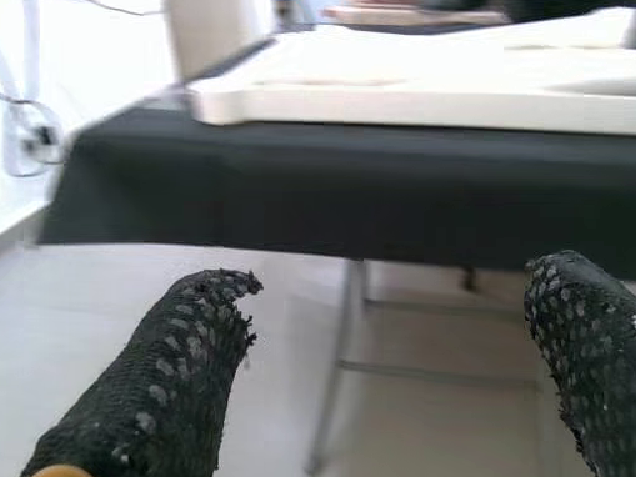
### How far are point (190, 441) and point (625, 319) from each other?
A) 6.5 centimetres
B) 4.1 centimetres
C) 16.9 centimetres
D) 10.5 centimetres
A

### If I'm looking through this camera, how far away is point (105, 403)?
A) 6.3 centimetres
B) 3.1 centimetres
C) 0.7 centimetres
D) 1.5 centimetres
A

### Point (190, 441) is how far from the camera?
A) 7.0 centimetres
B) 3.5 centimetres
A

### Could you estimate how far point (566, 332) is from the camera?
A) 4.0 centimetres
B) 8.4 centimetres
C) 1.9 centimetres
B

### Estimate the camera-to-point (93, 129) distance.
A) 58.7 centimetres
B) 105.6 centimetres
A

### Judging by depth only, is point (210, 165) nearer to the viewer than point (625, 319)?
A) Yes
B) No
B

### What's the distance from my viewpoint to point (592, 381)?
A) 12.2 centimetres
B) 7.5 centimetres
B

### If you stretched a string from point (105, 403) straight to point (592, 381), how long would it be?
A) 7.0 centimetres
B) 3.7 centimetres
A

